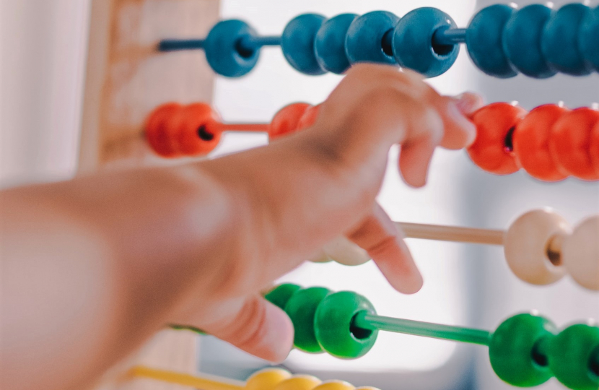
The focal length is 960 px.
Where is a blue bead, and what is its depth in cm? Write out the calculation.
Position in the image: (527, 40)
Edge pixels: (525, 6), (530, 76)
Apparent size = √((530 - 525)² + (76 - 6)²) = 70 px
Real size ≈ 1.8 cm
Distance from the camera = focal length × real size / apparent size = 960 × 1.8 / 70 = 24.7 cm
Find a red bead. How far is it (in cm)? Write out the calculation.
Position in the image: (538, 142)
Edge pixels: (538, 107), (539, 179)
Apparent size = √((539 - 538)² + (179 - 107)²) = 72 px
Real size ≈ 2.0 cm
Distance from the camera = focal length × real size / apparent size = 960 × 2.0 / 72 = 26.7 cm
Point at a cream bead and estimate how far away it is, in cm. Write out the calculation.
Position in the image: (535, 246)
Edge pixels: (530, 282), (540, 209)
Apparent size = √((540 - 530)² + (282 - 209)²) = 74 px
Real size ≈ 1.9 cm
Distance from the camera = focal length × real size / apparent size = 960 × 1.9 / 74 = 24.6 cm
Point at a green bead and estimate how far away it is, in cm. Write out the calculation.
Position in the image: (522, 349)
Edge pixels: (515, 385), (527, 313)
Apparent size = √((527 - 515)² + (385 - 313)²) = 73 px
Real size ≈ 1.9 cm
Distance from the camera = focal length × real size / apparent size = 960 × 1.9 / 73 = 25.0 cm
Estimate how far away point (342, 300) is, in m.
0.285
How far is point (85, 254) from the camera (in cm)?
16.4
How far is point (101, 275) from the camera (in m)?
0.165
